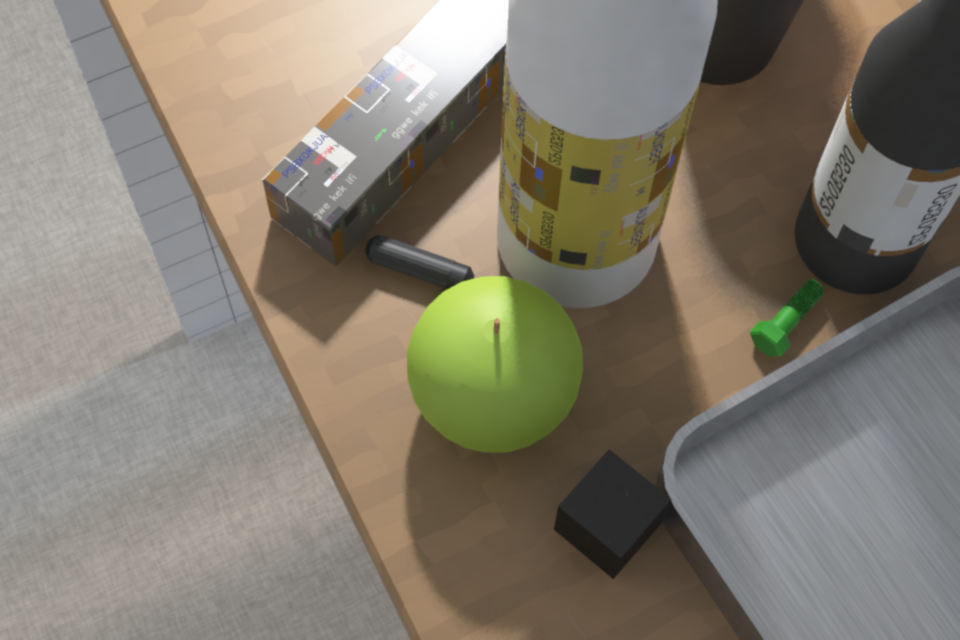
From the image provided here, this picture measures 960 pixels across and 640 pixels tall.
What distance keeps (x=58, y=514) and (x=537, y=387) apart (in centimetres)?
113.0

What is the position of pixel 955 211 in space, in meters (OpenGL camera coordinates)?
(0.227, 0.052, -0.739)

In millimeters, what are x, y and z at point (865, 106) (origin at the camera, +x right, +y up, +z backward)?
(152, 84, -610)

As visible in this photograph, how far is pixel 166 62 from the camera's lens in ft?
2.52

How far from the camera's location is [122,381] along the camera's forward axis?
1.71 meters

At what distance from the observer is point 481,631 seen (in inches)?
25.66

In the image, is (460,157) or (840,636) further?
(460,157)

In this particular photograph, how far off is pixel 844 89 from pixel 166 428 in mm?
1083

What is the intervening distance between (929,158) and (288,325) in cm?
29.1

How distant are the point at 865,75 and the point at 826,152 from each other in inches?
2.71

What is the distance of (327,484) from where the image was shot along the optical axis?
5.450 ft

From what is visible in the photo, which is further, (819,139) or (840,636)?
(819,139)

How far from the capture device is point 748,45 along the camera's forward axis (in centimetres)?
72.8

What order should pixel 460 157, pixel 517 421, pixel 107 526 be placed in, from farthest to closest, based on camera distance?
pixel 107 526, pixel 460 157, pixel 517 421

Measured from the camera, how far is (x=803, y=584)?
65.9cm

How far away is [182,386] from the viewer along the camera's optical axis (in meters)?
1.71

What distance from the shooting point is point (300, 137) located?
2.463 feet

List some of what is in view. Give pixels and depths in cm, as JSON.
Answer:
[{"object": "bolt", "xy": [785, 320], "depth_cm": 70.0}, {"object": "block", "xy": [611, 513], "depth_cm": 63.9}]
